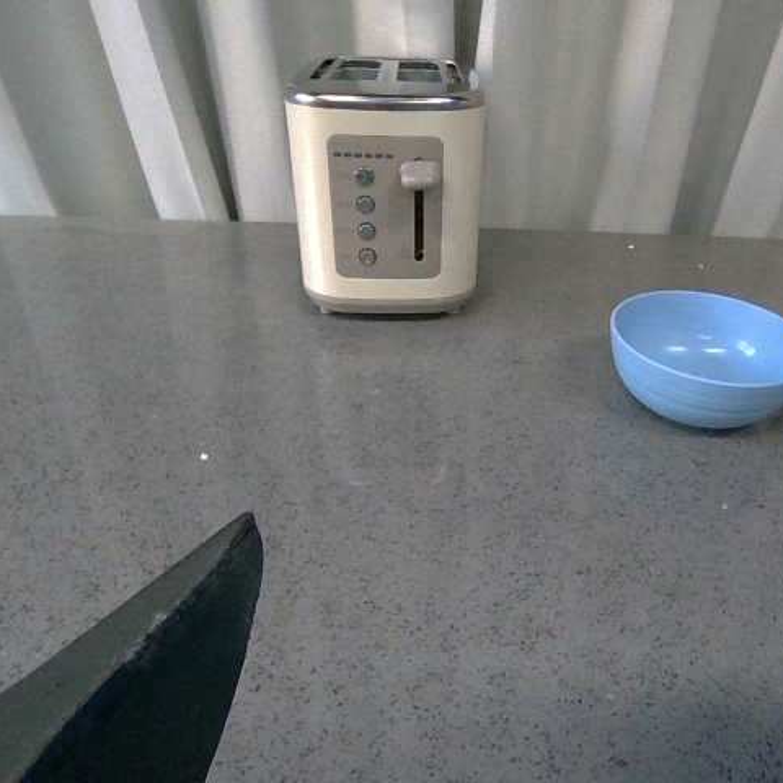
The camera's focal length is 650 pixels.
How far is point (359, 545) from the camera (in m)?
0.34
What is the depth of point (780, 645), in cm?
29.8
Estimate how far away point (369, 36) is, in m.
0.66
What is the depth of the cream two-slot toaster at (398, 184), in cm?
49.6
